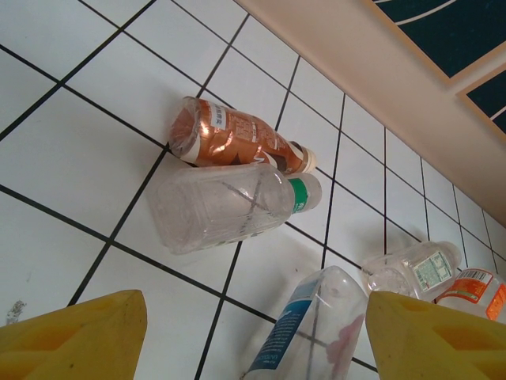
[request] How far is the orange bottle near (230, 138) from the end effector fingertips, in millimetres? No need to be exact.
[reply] Roughly 183 millimeters
